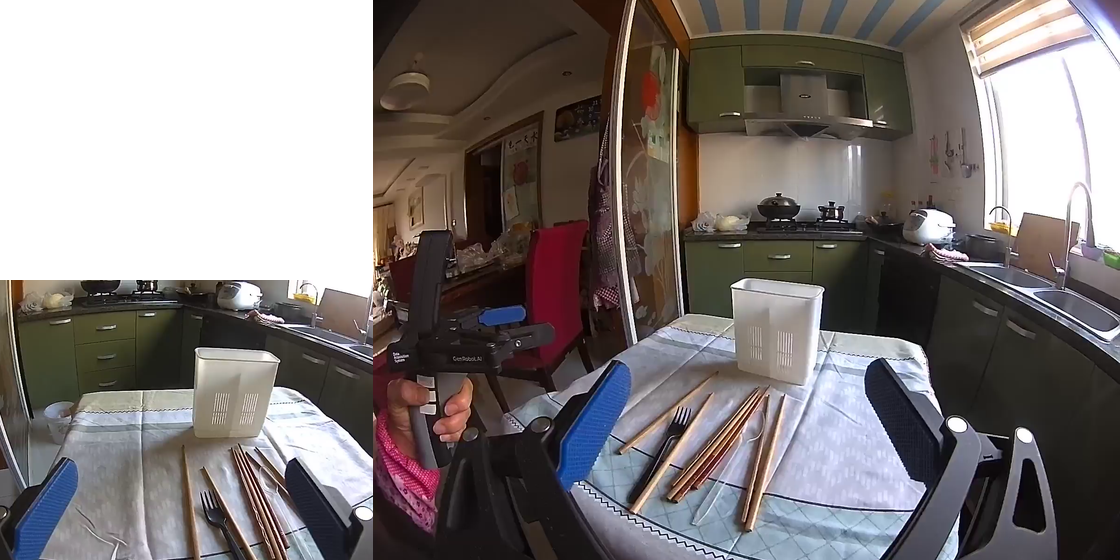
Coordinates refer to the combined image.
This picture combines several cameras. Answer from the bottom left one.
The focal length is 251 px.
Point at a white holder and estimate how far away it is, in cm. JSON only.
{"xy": [235, 397], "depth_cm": 42.7}
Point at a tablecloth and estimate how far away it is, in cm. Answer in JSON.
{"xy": [117, 474], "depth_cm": 36.3}
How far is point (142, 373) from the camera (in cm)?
201.6
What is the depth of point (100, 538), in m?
0.256
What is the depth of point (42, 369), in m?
1.588
